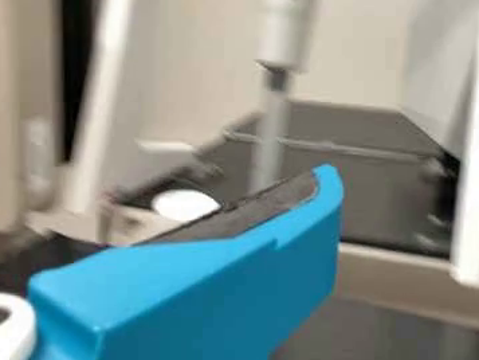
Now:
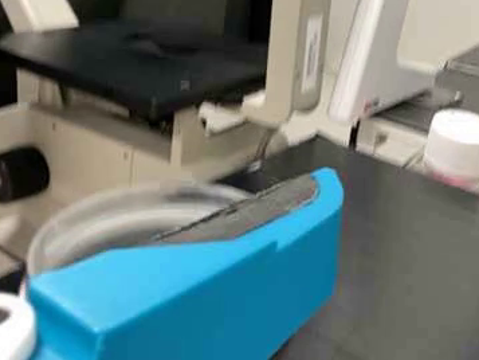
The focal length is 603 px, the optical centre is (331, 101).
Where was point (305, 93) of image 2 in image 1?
[38, 193]
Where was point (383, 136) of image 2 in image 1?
[134, 221]
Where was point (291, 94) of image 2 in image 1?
[19, 198]
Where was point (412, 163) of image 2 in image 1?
hidden
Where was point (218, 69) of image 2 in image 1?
out of view
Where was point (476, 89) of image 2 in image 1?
[241, 158]
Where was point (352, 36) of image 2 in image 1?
[84, 132]
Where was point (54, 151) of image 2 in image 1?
out of view
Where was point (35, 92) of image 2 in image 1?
out of view
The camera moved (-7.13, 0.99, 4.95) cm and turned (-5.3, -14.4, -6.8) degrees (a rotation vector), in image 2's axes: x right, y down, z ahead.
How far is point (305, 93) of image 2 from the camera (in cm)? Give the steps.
Match in image 1: (38, 193)
Lens distortion: small
Corrected for the turn = (38, 193) rotated by (5.3, 14.4, 6.8) degrees = (205, 108)
Parallax in x = 205 - 305 = -100 px
Pixels from centre = 205 - 331 = -126 px
Depth = (focal length · move right - pixels from centre · move ahead) / parallax = (603 · (-7.13) - (-126) · 4.95) / (-100) = (-4299.39 - (-623.7)) / (-100) = -3675.69 / (-100) = 36.8 cm
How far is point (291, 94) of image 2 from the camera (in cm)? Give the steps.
Match in image 1: (19, 198)
Lens distortion: small
Corrected for the turn = (19, 198) rotated by (5.3, 14.4, 6.8) degrees = (189, 110)
Parallax in x = 189 - 291 = -102 px
Pixels from centre = 189 - 331 = -142 px
Depth = (focal length · move right - pixels from centre · move ahead) / parallax = (603 · (-7.13) - (-142) · 4.95) / (-102) = (-4299.39 - (-702.9)) / (-102) = -3596.49 / (-102) = 35.3 cm
